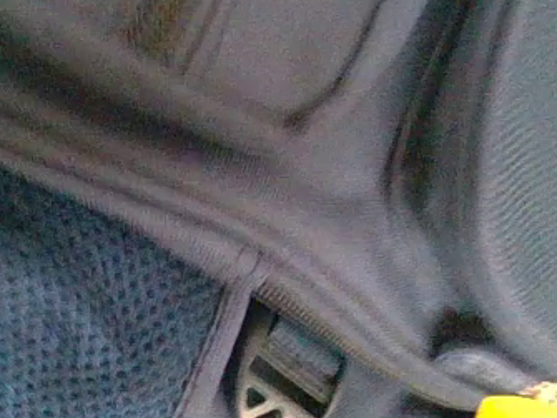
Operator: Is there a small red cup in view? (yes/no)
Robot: No
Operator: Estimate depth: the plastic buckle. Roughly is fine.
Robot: ~16 cm
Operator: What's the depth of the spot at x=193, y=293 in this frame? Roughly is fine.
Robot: ~13 cm
